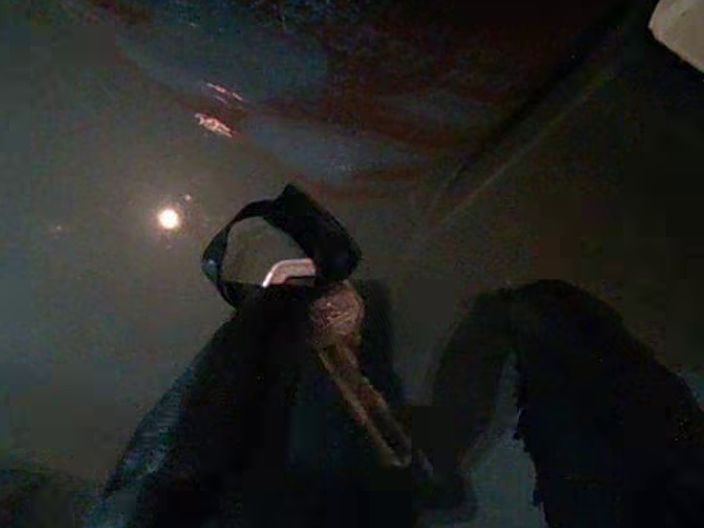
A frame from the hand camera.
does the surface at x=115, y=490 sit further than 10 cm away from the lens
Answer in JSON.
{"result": false}

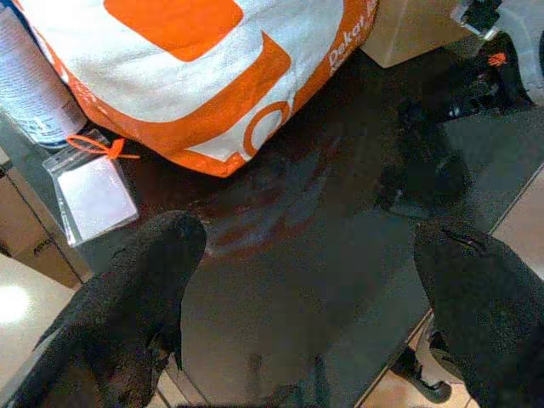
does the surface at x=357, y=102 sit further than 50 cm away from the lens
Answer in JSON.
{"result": false}

